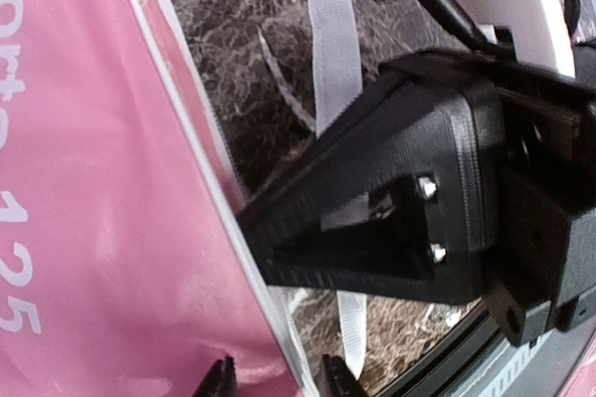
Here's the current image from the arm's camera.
Q1. State which way the pink bag at (111, 278) must move sideways for it to be horizontally centred in the photo.
A1. right

Q2. Along the horizontal axis of the image, is the strap at (336, 44) left or right of the pink bag at (111, 278)?
A2. right

Q3. I need the image direction: is the pink bag at (111, 278) up or down from the strap at (336, 44) in this shot?
A3. down

